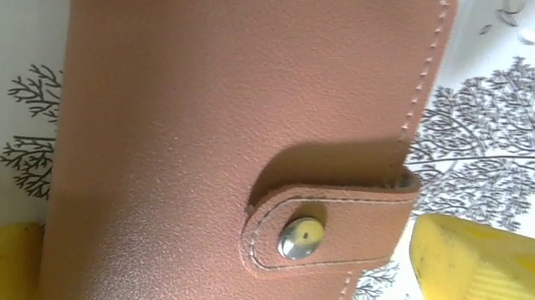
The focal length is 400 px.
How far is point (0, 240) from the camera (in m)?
0.080
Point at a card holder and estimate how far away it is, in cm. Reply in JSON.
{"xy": [236, 133], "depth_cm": 7.4}
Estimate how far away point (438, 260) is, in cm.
8.2
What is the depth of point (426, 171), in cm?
11.1
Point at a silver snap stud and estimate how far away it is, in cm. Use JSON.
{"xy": [302, 238], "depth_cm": 7.9}
